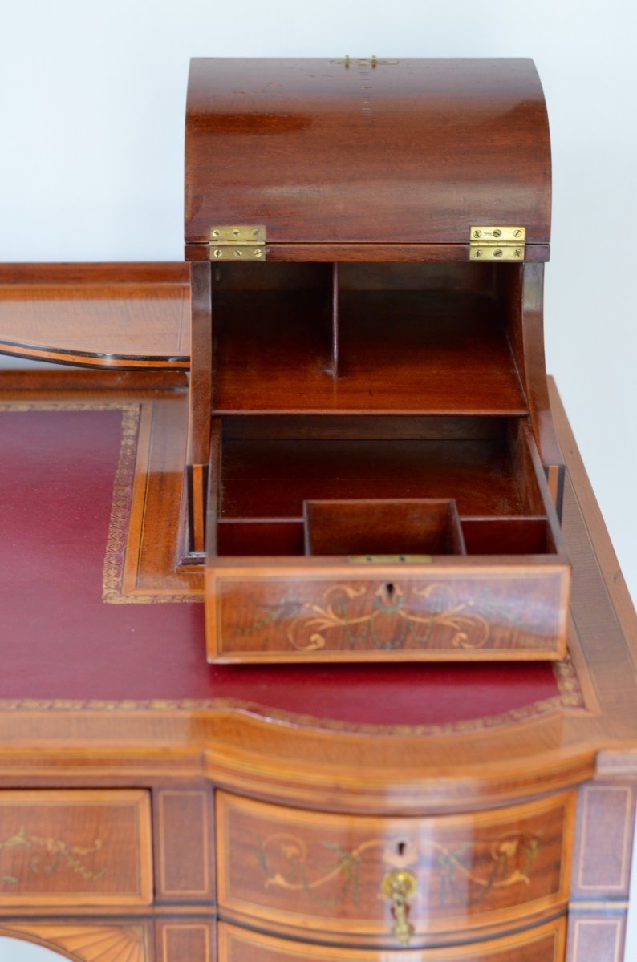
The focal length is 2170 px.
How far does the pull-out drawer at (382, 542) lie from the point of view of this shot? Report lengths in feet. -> approx. 5.2 ft
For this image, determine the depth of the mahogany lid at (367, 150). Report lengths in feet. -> approx. 5.3 ft
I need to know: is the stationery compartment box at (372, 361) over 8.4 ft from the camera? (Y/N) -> N
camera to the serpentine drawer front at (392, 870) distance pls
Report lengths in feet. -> approx. 4.8 ft
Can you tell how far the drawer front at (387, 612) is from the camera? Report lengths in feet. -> approx. 4.9 ft
